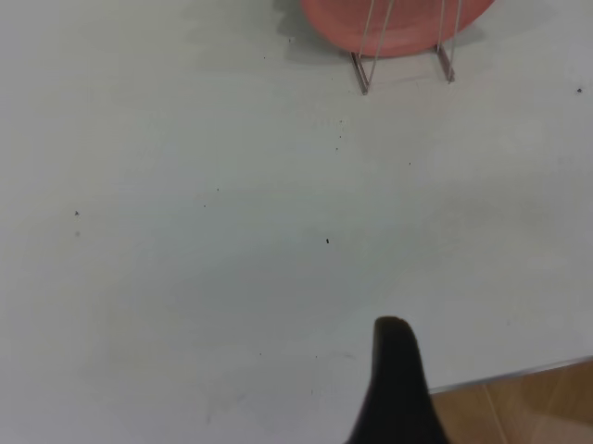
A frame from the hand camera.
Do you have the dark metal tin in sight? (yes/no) no
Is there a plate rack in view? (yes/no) yes
